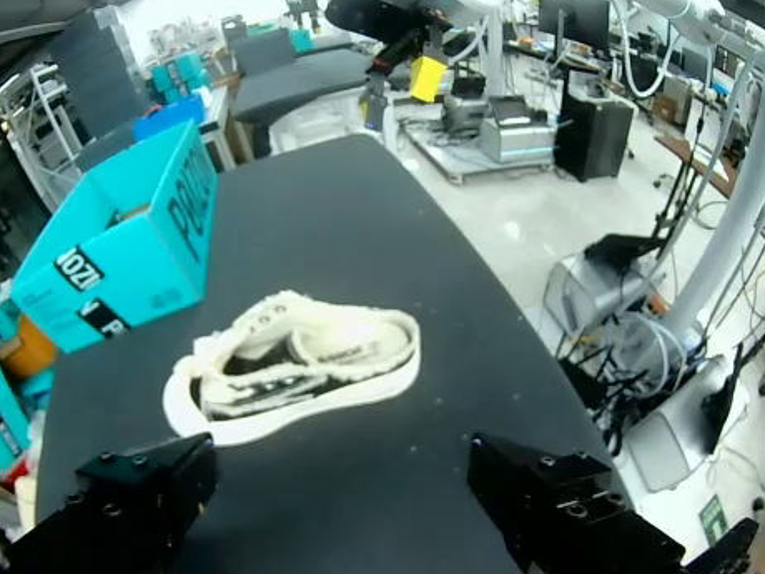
The shoe stays where it is. Does the shoebox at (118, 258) need to be moved left or right to reach it?
right
Quick check: is the shoe too wide for fingers that open to 8.1 cm? (Y/N)
Y.
On screen, must the shoebox move down or up to reach the shoe?
down
